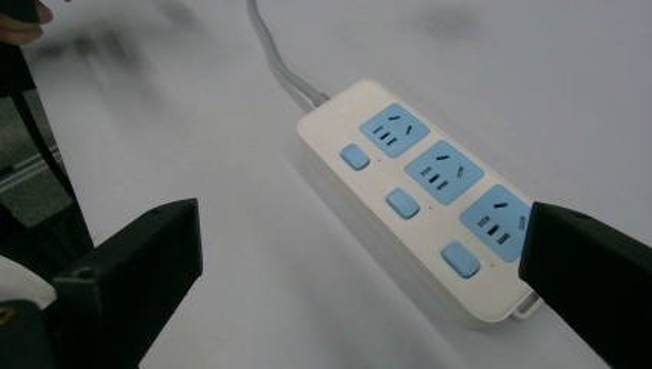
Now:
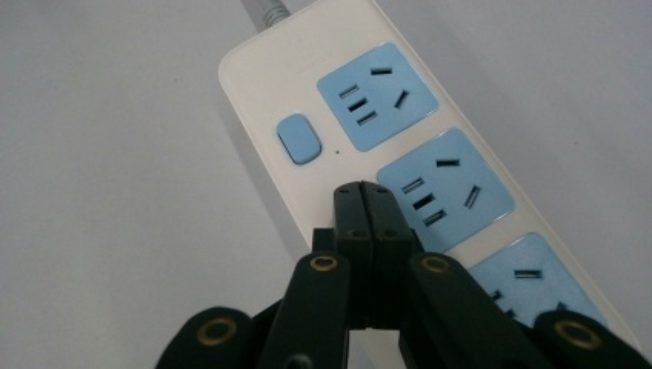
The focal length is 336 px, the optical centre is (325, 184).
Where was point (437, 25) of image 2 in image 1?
[416, 97]
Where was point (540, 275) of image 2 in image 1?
[507, 205]
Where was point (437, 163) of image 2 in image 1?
[437, 158]
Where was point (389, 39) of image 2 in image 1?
[395, 101]
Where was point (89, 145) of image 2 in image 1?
[199, 190]
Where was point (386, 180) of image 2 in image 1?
[410, 171]
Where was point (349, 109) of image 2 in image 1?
[381, 138]
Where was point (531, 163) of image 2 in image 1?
[490, 163]
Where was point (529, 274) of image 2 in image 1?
[501, 205]
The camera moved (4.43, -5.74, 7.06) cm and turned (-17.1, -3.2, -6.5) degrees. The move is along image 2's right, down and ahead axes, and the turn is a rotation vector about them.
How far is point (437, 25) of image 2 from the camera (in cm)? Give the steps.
Same point in image 1: (416, 97)
Lens distortion: small
Corrected for the turn = (416, 97) rotated by (17.1, 3.2, 6.5) degrees = (467, -11)
Shift in y = -11 − 25 = -36 px
Pixels from centre = -11 − 184 = -195 px
Depth = (focal length × move down − pixels from centre × move ahead) / shift = (336 × (-5.74) − (-195) × 7.06) / (-36) = (-1928.64 − (-1376.7)) / (-36) = -551.94 / (-36) = 15.3 cm
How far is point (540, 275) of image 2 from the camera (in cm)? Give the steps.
Same point in image 1: (507, 205)
Lens distortion: small
Corrected for the turn = (507, 205) rotated by (17.1, 3.2, 6.5) degrees = (538, 125)
Shift in y = 125 − 275 = -150 px
Pixels from centre = 125 − 184 = -59 px
Depth = (focal length × move down − pixels from centre × move ahead) / shift = (336 × (-5.74) − (-59) × 7.06) / (-150) = (-1928.64 − (-416.54)) / (-150) = -1512.1 / (-150) = 10.1 cm
